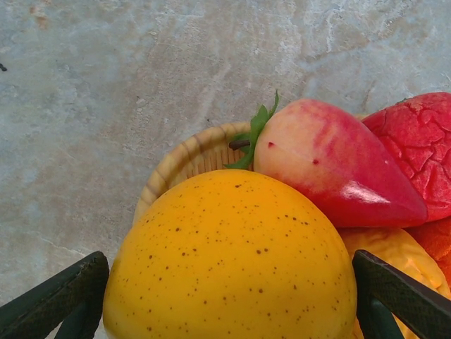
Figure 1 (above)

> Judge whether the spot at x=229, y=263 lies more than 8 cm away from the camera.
No.
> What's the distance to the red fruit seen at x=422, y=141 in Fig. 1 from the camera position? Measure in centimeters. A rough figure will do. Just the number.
12
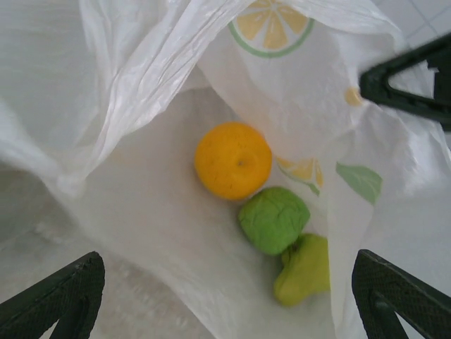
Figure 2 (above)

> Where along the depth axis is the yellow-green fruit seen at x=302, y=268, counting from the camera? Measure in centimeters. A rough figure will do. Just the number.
28
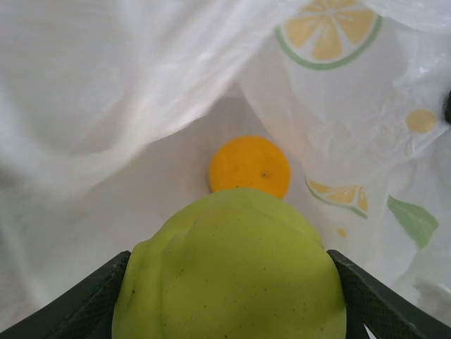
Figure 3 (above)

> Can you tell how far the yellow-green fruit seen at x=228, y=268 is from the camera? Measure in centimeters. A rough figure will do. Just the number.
7
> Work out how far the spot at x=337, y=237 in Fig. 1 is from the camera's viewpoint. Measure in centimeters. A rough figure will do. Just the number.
8
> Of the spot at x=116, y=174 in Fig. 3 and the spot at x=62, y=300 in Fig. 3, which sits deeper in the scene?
spot at x=116, y=174 in Fig. 3
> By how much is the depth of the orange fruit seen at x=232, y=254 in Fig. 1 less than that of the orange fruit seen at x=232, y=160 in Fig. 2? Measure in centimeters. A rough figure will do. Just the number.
20
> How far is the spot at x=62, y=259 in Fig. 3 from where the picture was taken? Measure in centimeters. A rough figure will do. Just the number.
19
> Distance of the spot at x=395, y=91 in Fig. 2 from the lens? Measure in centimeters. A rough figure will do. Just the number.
16
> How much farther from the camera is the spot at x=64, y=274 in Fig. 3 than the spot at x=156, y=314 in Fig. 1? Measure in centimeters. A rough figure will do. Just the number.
12
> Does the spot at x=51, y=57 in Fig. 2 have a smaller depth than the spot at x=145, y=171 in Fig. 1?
No.
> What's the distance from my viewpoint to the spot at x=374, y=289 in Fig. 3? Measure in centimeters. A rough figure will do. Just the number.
7
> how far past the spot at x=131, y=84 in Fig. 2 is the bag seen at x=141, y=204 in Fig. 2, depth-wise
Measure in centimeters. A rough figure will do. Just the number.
13
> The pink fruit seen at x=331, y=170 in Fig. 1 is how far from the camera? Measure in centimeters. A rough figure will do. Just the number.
10
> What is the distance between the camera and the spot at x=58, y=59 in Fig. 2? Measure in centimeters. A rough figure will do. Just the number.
27
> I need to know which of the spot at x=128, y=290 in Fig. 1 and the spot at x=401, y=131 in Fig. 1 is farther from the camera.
spot at x=401, y=131 in Fig. 1
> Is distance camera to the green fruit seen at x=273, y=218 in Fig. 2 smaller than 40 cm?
Yes.
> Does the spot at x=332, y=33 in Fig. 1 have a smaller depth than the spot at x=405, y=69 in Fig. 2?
No.
